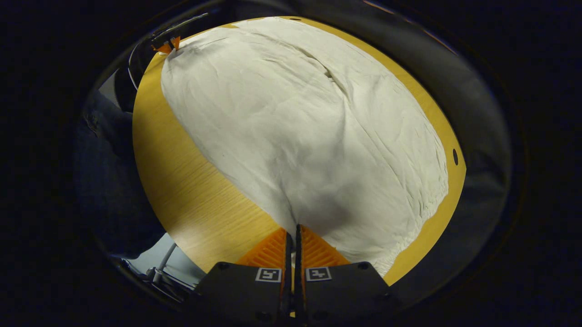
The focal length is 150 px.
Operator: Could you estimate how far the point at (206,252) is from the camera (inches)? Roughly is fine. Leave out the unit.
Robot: 5
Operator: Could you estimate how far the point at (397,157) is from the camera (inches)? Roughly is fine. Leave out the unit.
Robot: 7
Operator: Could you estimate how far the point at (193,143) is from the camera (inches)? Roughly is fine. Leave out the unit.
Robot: 6
